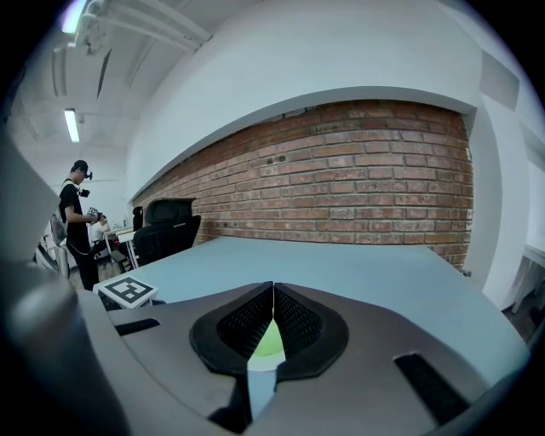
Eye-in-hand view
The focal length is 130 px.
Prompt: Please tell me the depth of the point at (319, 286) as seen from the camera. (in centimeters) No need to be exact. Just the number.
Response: 31

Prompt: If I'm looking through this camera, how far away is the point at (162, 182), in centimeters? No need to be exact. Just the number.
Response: 126

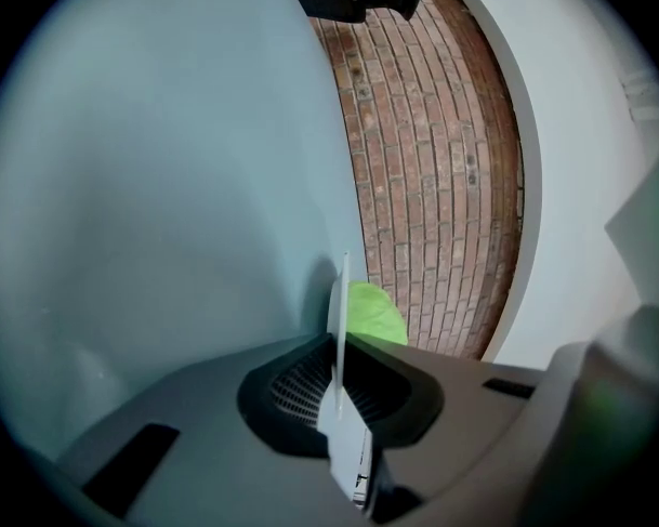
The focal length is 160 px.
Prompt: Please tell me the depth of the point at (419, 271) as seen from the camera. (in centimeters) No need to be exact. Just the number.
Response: 60

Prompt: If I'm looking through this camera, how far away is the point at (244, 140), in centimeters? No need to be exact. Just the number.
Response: 8

